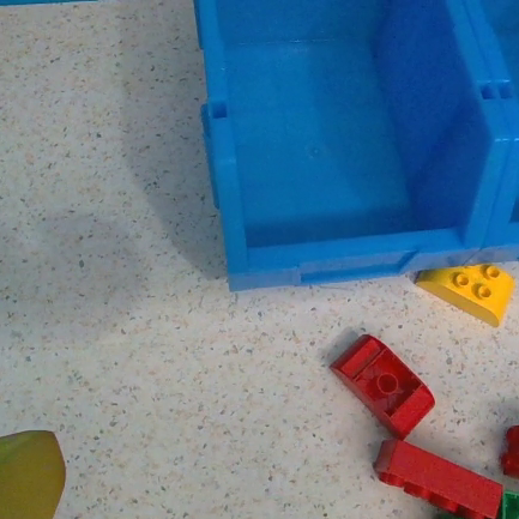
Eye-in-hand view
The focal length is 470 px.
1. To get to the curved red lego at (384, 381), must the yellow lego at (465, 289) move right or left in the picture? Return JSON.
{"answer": "left"}
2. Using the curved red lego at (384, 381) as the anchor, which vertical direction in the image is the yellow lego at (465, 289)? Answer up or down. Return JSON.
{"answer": "up"}
